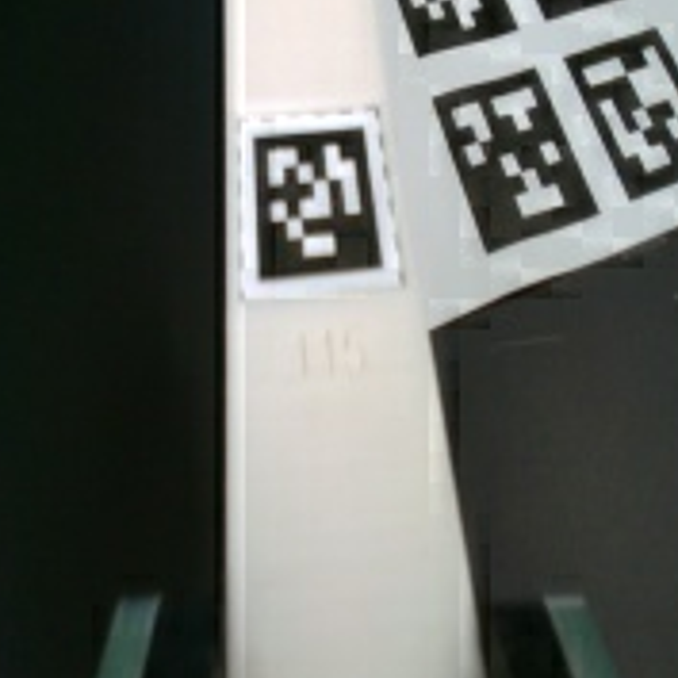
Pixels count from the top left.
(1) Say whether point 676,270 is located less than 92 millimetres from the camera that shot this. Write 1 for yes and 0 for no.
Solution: 0
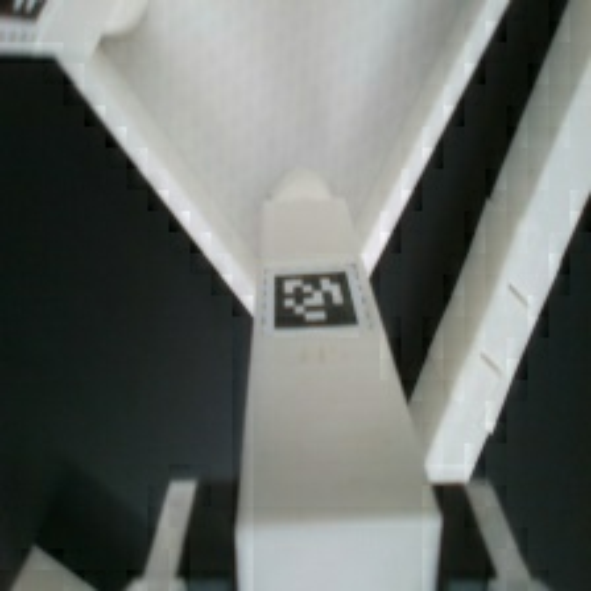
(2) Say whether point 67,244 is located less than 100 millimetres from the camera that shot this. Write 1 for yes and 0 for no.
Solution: 0
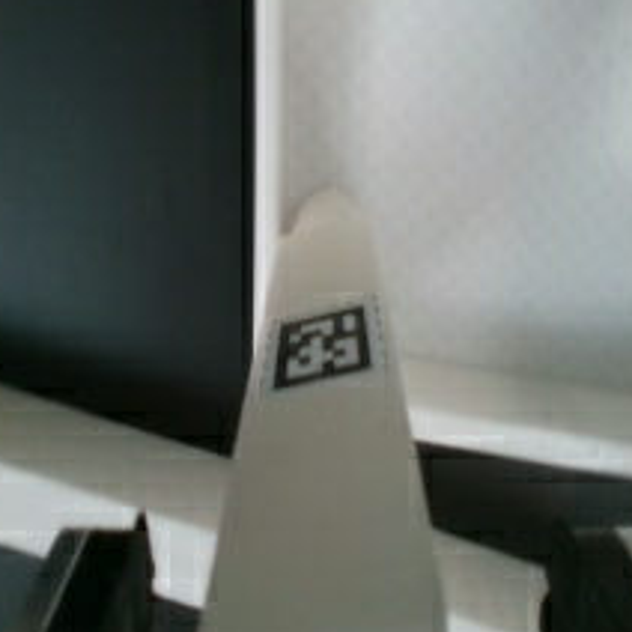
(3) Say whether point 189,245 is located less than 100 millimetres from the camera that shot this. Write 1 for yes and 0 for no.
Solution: 0
